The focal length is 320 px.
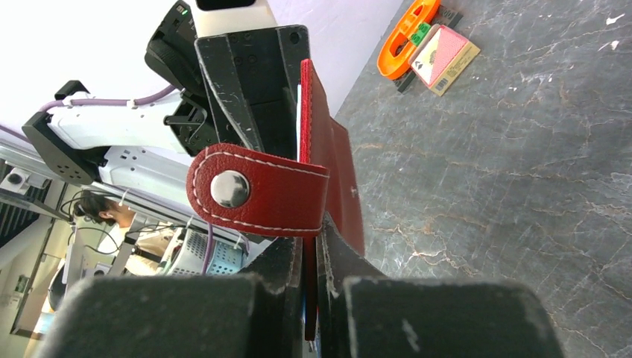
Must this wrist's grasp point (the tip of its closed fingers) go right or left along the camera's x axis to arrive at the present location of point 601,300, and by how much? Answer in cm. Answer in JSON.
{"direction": "right", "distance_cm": 15.7}

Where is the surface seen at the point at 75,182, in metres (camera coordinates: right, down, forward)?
(-0.356, 0.003, 0.476)

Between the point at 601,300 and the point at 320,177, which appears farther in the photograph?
the point at 601,300

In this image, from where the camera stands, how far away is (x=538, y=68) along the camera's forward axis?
278 millimetres

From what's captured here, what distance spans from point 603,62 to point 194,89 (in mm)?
334

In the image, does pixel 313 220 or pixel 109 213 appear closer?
pixel 313 220

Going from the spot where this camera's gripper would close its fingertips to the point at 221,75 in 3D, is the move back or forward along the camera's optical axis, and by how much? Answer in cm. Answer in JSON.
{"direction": "forward", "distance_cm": 6.2}

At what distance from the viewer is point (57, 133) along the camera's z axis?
1.327 feet

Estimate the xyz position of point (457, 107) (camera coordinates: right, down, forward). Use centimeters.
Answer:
(15.9, -8.1, 35.5)

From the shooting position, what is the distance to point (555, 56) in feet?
0.880

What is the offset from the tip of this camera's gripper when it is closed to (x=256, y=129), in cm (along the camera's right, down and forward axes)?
(-3.6, -4.9, 5.7)

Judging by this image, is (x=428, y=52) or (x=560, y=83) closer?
(x=560, y=83)

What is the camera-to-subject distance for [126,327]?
0.102ft

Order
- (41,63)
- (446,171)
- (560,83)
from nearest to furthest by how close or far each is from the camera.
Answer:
(560,83)
(446,171)
(41,63)

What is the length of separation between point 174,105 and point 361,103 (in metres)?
0.367

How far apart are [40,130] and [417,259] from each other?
1.524ft

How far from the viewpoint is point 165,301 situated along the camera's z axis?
33 mm

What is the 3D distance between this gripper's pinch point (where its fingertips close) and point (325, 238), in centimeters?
4.3

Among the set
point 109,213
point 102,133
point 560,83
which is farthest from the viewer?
point 109,213

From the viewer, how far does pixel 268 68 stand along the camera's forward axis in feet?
0.731

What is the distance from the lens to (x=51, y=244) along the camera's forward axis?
4308mm

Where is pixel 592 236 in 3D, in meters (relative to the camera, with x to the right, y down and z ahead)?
(0.165, 0.033, 0.190)

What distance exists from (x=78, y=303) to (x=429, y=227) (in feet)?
1.031

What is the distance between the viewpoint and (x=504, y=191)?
257 millimetres

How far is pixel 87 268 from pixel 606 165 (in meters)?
1.014

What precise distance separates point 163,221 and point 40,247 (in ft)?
15.486

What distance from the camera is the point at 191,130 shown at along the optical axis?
34.9 centimetres
